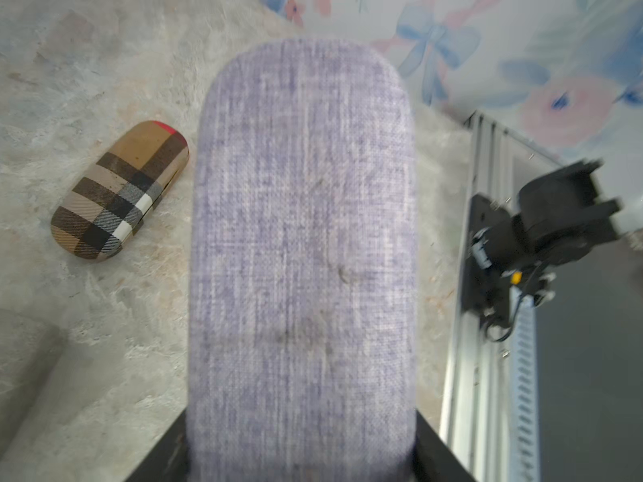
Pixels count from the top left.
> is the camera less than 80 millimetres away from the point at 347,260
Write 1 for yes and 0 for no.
1
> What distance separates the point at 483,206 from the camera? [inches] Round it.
Approx. 19 inches.
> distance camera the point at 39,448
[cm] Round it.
Approx. 19 centimetres.
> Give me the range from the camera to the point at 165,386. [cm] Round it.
Approx. 23 centimetres.
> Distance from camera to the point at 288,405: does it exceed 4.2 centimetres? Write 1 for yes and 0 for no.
1
